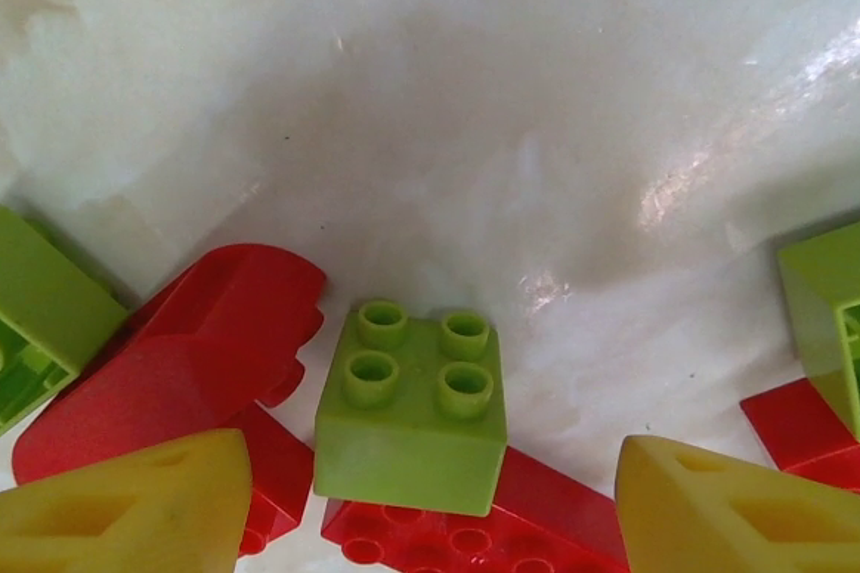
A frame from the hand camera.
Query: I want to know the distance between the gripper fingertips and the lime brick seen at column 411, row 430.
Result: 6 millimetres
